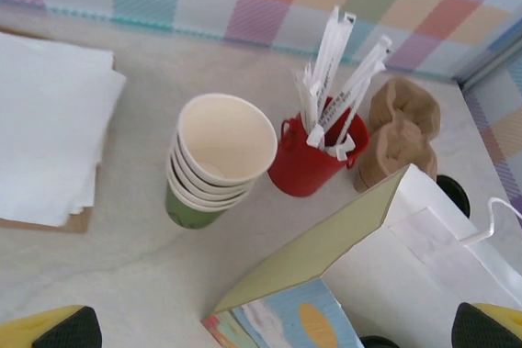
Is the paper bag at (x=416, y=260) sitting left or right of the fingertips? right
If the end effector travels 7 cm straight along where it's pointed, does it stop short of the paper bag at (x=416, y=260)? Reply YES or NO. YES
